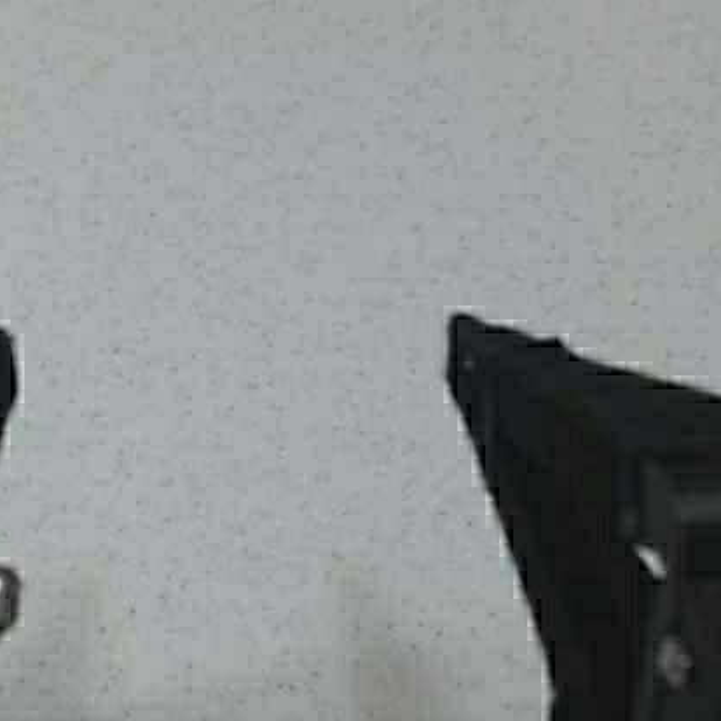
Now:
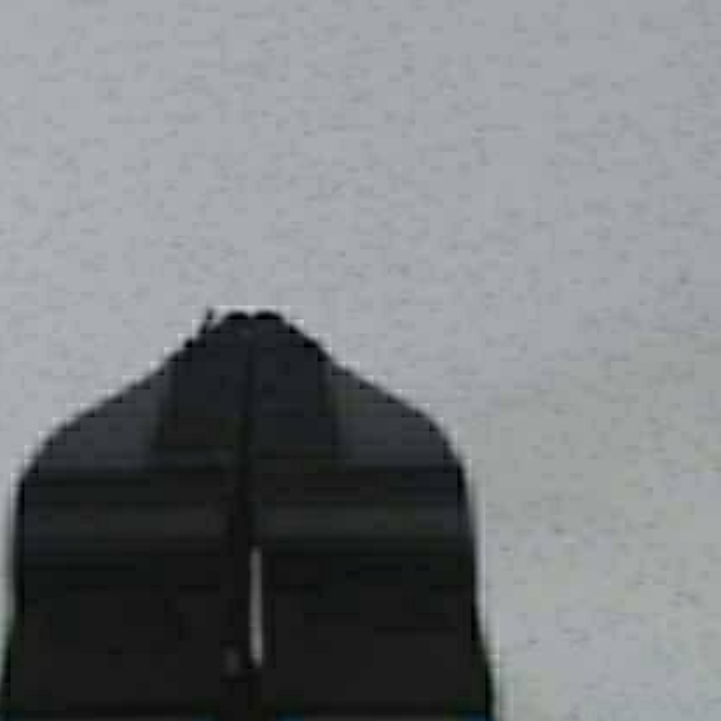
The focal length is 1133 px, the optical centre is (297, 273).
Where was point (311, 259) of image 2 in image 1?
[385, 445]
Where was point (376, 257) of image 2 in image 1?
[448, 448]
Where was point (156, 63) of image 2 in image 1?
[240, 235]
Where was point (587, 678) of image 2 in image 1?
out of view
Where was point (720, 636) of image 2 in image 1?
out of view
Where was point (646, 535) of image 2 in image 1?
out of view
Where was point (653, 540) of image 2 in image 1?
out of view
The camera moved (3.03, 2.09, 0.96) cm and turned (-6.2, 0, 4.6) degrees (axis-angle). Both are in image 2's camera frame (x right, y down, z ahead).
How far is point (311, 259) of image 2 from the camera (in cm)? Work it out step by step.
Match in image 1: (385, 445)
Lens distortion: small
Corrected for the turn = (385, 445) rotated by (6.2, 0, -4.6) degrees = (393, 314)
Shift in x = 393 - 311 = 82 px
Pixels from centre = 393 - 297 = 96 px
Depth = (focal length * move right - pixels from centre * move ahead) / shift = (1133 * 3.03 - 96 * 0.96) / 82 = (3432.99 - 92.16) / 82 = 3340.83 / 82 = 40.7 cm
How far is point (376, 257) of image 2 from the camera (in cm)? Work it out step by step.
Match in image 1: (448, 448)
Lens distortion: small
Corrected for the turn = (448, 448) rotated by (6.2, 0, -4.6) degrees = (455, 312)
Shift in x = 455 - 376 = 79 px
Pixels from centre = 455 - 297 = 158 px
Depth = (focal length * move right - pixels from centre * move ahead) / shift = (1133 * 3.03 - 158 * 0.96) / 79 = (3432.99 - 151.68) / 79 = 3281.31 / 79 = 41.5 cm
